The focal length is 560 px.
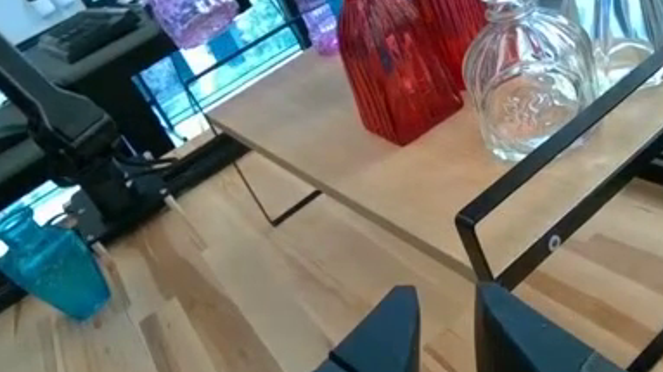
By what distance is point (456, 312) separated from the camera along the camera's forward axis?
41.7 centimetres

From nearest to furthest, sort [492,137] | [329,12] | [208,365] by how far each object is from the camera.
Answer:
[492,137] → [208,365] → [329,12]

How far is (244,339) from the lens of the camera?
0.496 metres

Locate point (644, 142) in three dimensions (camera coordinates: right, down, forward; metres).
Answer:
(0.149, -0.021, 0.252)

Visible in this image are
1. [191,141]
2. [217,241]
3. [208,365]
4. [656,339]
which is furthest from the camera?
[191,141]

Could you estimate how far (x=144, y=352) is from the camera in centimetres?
54.5

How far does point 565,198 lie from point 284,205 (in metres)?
0.447

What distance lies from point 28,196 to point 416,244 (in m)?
1.007

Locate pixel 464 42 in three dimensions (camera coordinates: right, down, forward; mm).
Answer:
(84, -89, 347)

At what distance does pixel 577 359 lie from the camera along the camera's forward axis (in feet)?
0.226

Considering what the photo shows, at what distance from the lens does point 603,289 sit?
374mm

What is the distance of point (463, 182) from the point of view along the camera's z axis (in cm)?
28.9

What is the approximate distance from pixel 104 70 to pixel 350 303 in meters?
0.834

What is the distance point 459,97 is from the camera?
14.12 inches

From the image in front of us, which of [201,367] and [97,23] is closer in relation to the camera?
[201,367]

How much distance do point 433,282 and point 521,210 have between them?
21.4 cm

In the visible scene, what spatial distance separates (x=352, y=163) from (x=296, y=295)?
201mm

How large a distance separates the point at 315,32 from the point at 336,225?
0.633ft

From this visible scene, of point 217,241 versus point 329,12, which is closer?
point 329,12

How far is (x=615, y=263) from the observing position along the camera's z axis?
38.8cm

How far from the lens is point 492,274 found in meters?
0.226

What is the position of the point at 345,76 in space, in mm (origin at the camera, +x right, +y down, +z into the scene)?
(14, -94, 491)
